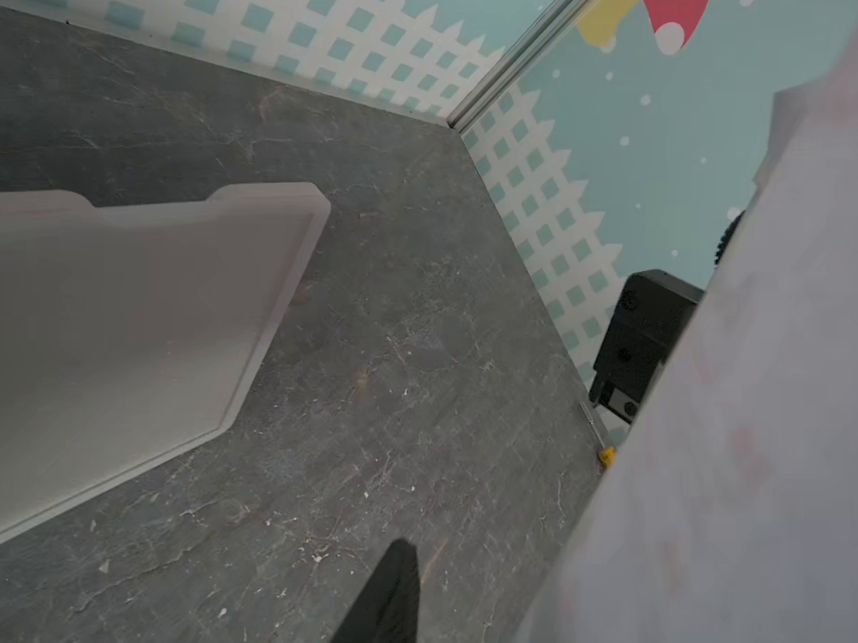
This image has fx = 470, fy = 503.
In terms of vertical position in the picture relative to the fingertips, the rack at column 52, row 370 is further up.
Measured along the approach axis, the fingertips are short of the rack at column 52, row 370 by 11.3 centimetres.
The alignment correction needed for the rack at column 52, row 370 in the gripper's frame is 19.7 centimetres to the left and 3.4 centimetres down.
